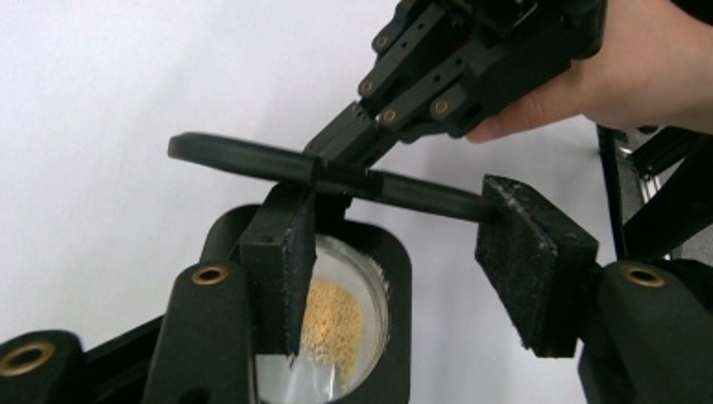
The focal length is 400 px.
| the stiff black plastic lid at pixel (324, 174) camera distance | 0.087 metres |
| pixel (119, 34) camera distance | 0.281 metres |
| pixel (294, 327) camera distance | 0.083 metres |
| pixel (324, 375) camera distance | 0.199 metres |
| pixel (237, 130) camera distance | 0.261 metres |
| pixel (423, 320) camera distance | 0.225 metres |
